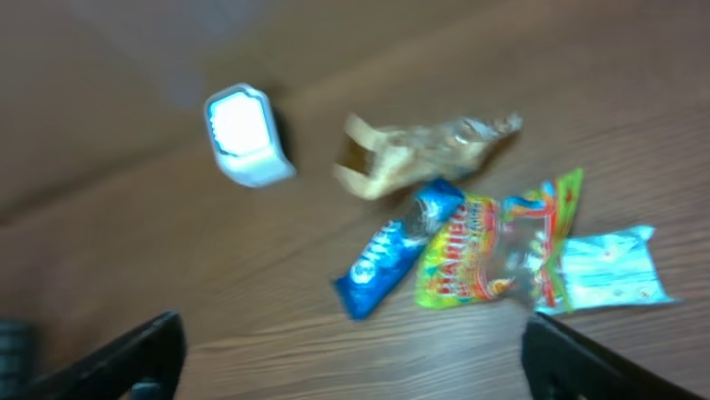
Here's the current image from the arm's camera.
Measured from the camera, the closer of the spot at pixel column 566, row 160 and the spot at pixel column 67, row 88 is the spot at pixel column 566, row 160.
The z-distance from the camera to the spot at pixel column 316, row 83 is 601 mm.
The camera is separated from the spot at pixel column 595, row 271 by 339 mm.
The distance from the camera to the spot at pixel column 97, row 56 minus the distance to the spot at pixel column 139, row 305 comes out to -86 mm.
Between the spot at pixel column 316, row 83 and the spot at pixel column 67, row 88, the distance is 381 mm.
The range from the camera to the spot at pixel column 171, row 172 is 667 mm.
